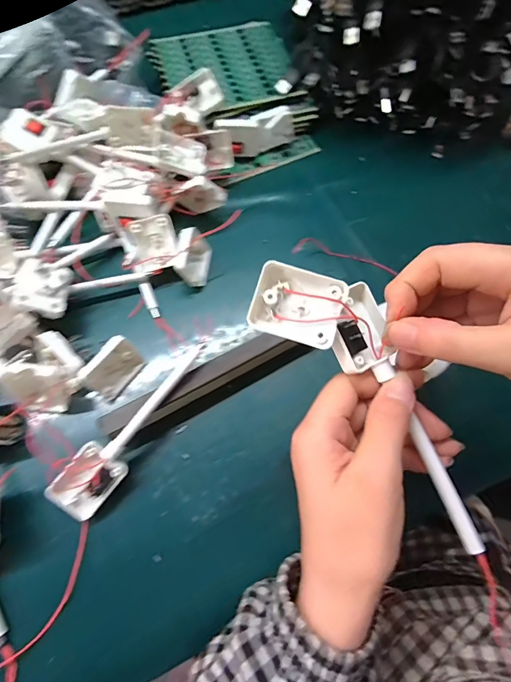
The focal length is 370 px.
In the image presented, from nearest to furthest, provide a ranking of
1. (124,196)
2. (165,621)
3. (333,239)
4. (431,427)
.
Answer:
(431,427) < (165,621) < (124,196) < (333,239)

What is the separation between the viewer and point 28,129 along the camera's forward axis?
0.358 m

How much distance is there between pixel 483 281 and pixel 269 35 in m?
0.469

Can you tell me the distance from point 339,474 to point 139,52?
50.8 centimetres

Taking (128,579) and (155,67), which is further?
(155,67)

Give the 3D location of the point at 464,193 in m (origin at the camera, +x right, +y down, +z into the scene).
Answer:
(0.249, -0.175, 0.445)

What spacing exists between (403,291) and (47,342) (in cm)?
27.1

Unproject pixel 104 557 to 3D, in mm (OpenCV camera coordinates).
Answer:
(-111, 159, 275)

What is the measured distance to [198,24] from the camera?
1.876 feet

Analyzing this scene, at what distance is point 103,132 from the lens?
365 mm

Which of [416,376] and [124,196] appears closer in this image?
[416,376]

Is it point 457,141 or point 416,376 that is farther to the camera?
point 457,141

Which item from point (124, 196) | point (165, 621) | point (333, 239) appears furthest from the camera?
point (333, 239)

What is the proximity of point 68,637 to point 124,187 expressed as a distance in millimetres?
363

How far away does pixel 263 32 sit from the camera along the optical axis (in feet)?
1.538

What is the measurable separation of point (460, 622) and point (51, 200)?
1.657ft

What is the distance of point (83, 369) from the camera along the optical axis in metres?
0.300

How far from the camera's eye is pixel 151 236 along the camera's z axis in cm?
35.4

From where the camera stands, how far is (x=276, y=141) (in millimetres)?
434

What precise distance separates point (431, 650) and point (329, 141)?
0.506 meters

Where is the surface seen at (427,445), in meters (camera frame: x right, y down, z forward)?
(0.095, 0.057, 0.208)

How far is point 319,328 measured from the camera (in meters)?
0.202

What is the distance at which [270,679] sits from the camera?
18.5cm
